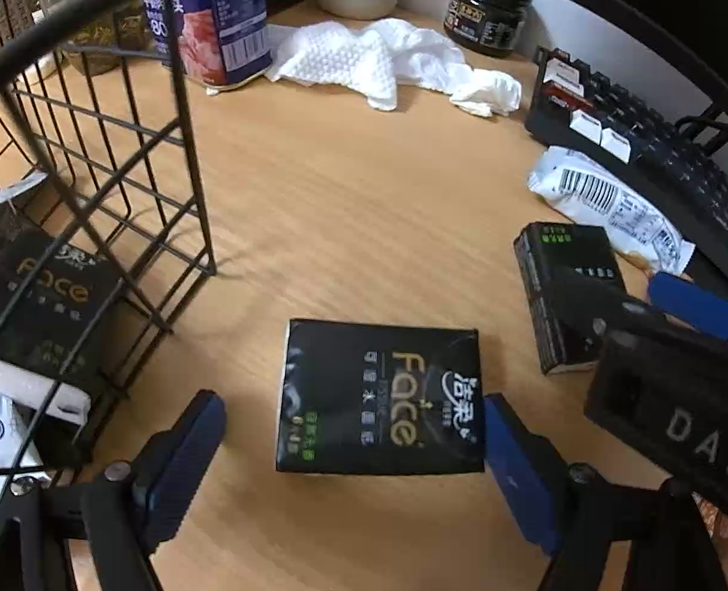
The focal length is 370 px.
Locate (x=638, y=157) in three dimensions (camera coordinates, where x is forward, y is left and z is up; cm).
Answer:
(17.9, -18.0, 8.9)

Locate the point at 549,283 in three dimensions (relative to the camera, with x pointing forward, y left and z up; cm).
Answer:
(12.9, -7.1, 0.4)

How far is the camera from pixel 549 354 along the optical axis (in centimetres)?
12.8

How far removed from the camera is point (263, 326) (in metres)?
0.13

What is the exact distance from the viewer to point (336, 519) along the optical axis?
105mm

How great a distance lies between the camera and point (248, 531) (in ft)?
0.32

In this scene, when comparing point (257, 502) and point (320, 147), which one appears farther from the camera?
point (320, 147)

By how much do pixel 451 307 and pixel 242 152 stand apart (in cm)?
12.2

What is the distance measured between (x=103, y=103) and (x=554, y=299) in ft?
0.93

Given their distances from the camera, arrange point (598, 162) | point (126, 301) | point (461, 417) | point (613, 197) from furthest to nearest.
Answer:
point (598, 162) → point (613, 197) → point (126, 301) → point (461, 417)

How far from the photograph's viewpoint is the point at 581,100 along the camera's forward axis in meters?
0.19

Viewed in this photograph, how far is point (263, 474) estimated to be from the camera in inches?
4.25

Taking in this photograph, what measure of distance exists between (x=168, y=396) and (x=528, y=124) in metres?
0.23

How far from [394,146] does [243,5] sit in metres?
0.12

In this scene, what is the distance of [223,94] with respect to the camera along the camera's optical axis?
187 mm

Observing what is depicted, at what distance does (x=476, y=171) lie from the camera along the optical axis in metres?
0.18

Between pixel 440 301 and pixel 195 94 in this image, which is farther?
pixel 195 94
